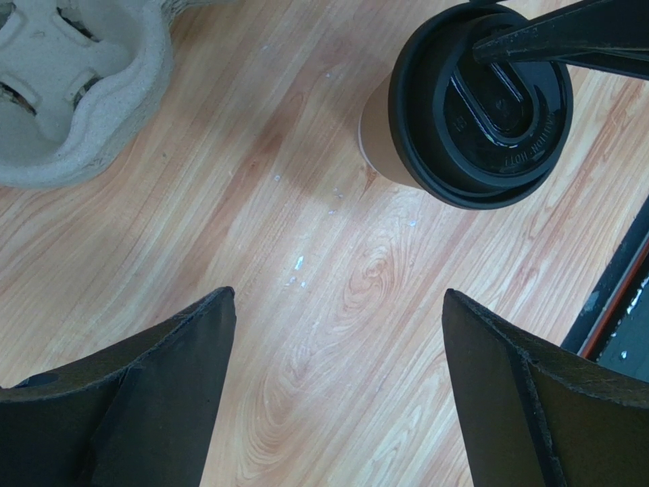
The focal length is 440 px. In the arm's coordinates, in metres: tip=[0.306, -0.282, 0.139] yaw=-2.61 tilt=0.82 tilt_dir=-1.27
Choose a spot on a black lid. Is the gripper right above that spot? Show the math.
Black lid: pixel (479, 116)
Where the gripper would land: (289, 260)
Gap right in the picture ≈ 0.063 m
Gap up in the picture ≈ 0.070 m
Picture right, in the arm's axes = (cos(yaw), sin(yaw)) = (cos(-2.61), sin(-2.61)) = (-0.862, -0.507)
Picture up, in the arm's axes = (-sin(yaw), cos(yaw)) = (0.507, -0.862)
Move = gap right × picture right + gap up × picture up = 0.063 × (-0.862, -0.507) + 0.070 × (0.507, -0.862) = (-0.019, -0.092) m
New position = tip + move = (0.306, -0.282) + (-0.019, -0.092) = (0.287, -0.374) m
Distance to move = √((-0.019)² + (-0.092)²) = 0.094 m
Lined up (within 0.02 m)? 0.094 ≥ 0.02, so no
